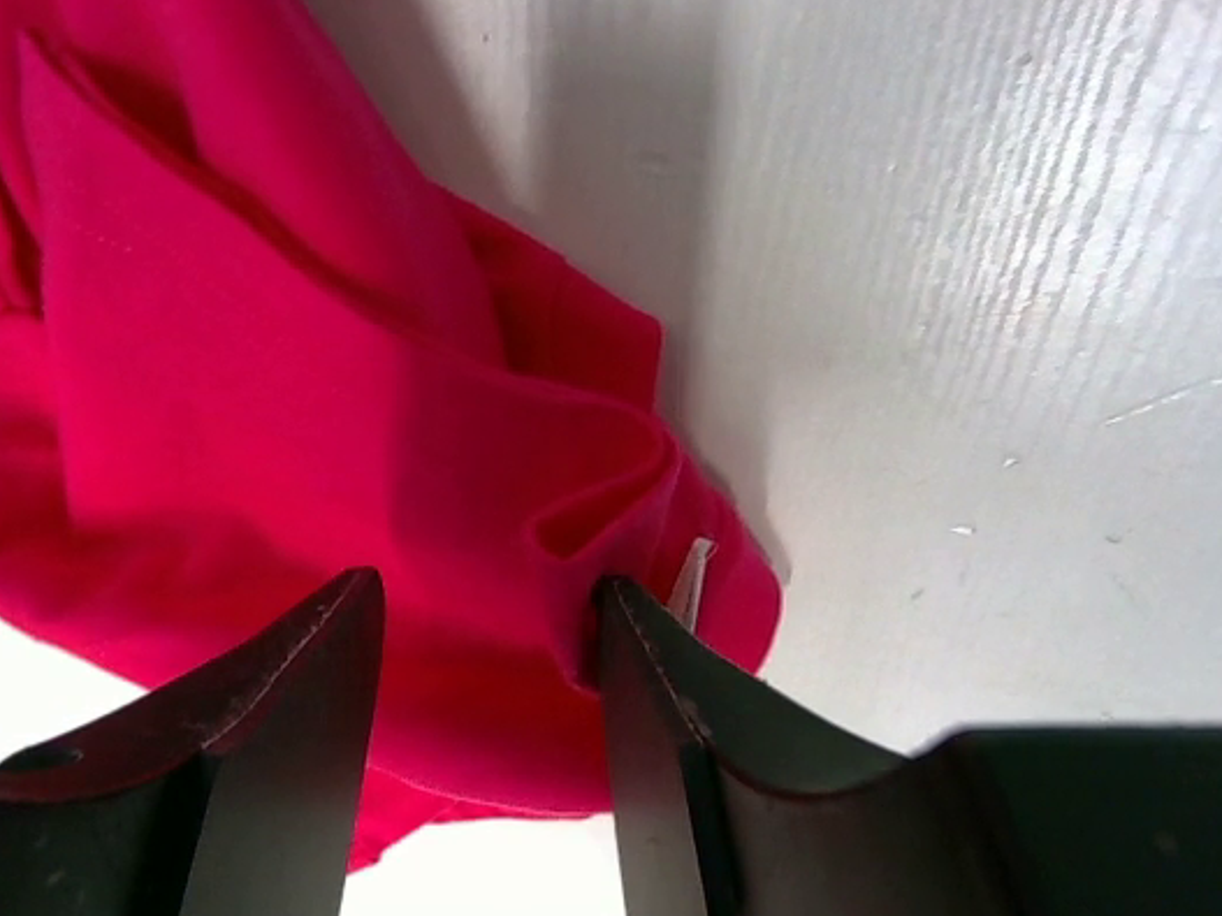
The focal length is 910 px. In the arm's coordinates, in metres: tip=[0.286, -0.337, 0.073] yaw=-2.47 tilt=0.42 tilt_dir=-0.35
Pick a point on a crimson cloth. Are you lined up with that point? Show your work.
Crimson cloth: at (151, 339)
Where the gripper would land: (507, 546)
Error right in the picture ≈ -0.065 m
Error up in the picture ≈ 0.032 m
Picture right, in the arm's axes = (cos(yaw), sin(yaw)) = (cos(-2.47), sin(-2.47)) = (-0.783, -0.622)
Picture up, in the arm's axes = (-sin(yaw), cos(yaw)) = (0.622, -0.783)
Move = error right × picture right + error up × picture up = -0.065 × (-0.783, -0.622) + 0.032 × (0.622, -0.783) = (0.071, 0.015) m
Target = tip + move = (0.286, -0.337) + (0.071, 0.015) = (0.357, -0.322) m
Length of the move = √(0.071² + 0.015²) = 0.073 m
Lined up (within 0.02 m)? 0.073 ≥ 0.02, so no
